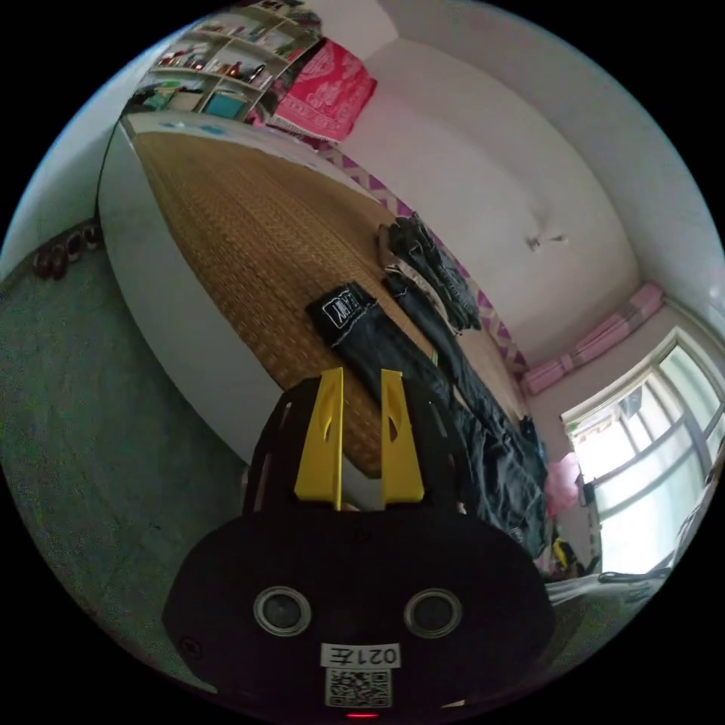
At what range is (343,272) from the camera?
344 mm

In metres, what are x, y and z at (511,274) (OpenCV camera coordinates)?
(1.398, -0.909, 1.666)

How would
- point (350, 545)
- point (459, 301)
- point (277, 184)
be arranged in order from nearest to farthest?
point (350, 545) < point (277, 184) < point (459, 301)

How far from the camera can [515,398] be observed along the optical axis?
48.13 inches

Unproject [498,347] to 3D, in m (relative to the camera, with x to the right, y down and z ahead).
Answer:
(1.343, -0.219, 1.941)

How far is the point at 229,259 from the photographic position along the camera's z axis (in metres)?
0.186

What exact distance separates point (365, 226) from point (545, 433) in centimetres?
209.5

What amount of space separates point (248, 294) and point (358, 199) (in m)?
1.133

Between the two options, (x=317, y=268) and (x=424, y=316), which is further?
(x=424, y=316)

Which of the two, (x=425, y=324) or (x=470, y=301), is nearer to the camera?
(x=425, y=324)

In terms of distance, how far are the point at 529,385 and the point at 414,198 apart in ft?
7.040

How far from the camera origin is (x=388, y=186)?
5.198 feet

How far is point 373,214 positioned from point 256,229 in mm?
940

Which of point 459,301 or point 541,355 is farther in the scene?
point 541,355

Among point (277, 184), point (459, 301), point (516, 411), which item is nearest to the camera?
point (277, 184)

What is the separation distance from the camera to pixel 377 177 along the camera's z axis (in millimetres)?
1554

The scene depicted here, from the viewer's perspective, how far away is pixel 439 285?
0.548m

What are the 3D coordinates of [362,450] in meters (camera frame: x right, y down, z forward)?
(-0.004, 0.083, 0.211)

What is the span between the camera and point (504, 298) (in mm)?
1799

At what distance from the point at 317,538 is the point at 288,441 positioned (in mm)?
41

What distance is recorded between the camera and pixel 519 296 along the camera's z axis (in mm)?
1740

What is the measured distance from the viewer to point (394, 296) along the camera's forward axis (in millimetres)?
432

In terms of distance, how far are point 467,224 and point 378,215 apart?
1.099 meters
